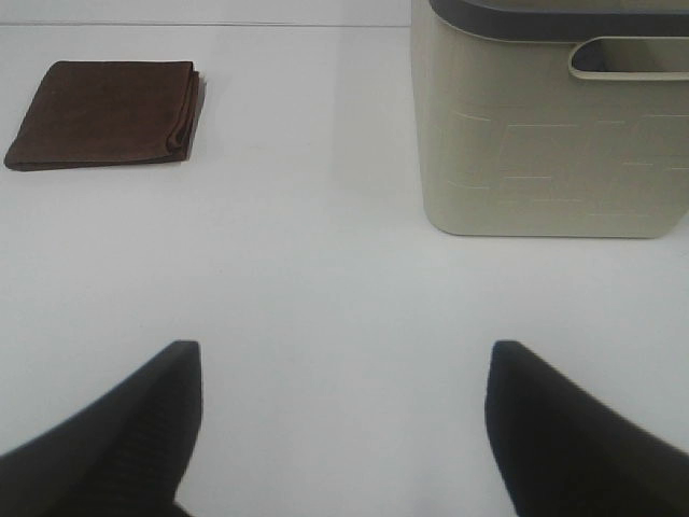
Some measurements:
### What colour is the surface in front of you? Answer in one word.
White

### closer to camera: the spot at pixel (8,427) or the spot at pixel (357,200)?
spot at pixel (8,427)

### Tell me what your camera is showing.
Two dark gripper fingers reach over a plain white surface, with a folded dark brown cloth at the upper left and a beige-green bin with a dark rim at the upper right.

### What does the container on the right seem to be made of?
Molded plastic

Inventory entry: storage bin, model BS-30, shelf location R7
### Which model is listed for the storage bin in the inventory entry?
The storage bin is listed as model BS-30.

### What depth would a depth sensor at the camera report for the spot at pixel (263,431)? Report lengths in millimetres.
357

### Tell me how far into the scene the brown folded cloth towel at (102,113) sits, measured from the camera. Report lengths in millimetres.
554

